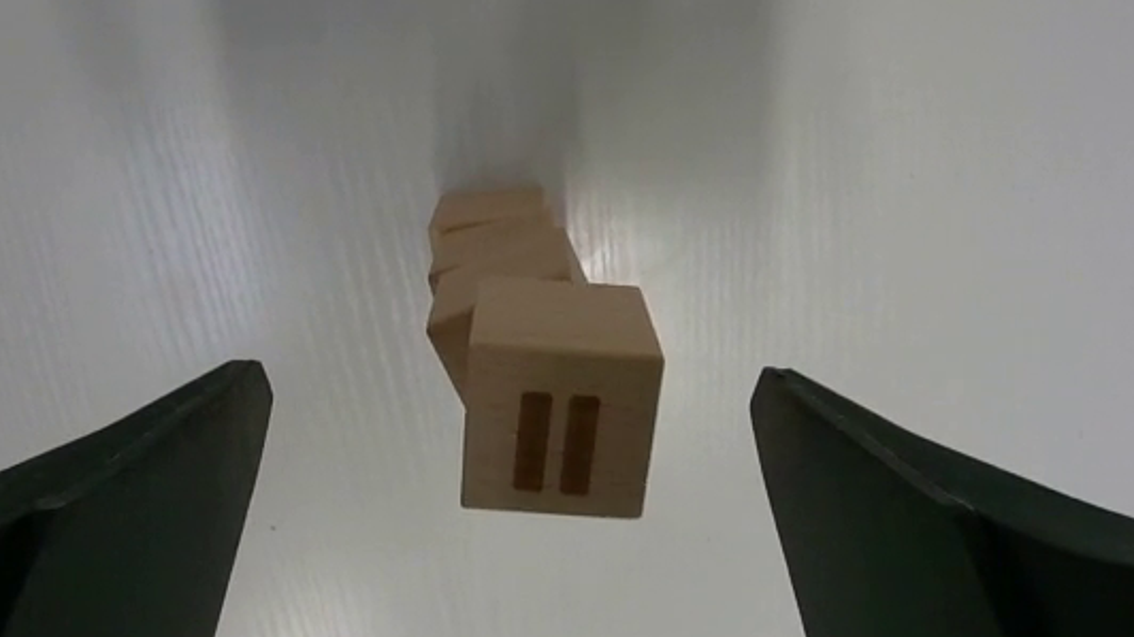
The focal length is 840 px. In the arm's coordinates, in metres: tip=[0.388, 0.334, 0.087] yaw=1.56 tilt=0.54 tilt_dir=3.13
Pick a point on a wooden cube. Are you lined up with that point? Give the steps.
Wooden cube: pixel (568, 361)
Going straight down, the gripper lands at: (503, 392)
Gap right in the picture ≈ 0.010 m
Gap up in the picture ≈ 0.014 m
Picture right, in the arm's axes = (cos(yaw), sin(yaw)) = (cos(1.56), sin(1.56)) = (0.011, 1.000)
Picture up, in the arm's axes = (-sin(yaw), cos(yaw)) = (-1.000, 0.011)
Move = gap right × picture right + gap up × picture up = 0.010 × (0.011, 1.000) + 0.014 × (-1.000, 0.011) = (-0.014, 0.010) m
Goal = tip + move = (0.388, 0.334) + (-0.014, 0.010) = (0.374, 0.344) m
Length of the move = √((-0.014)² + 0.010²) = 0.017 m
Lined up (within 0.02 m)? 0.017 < 0.02, so yes
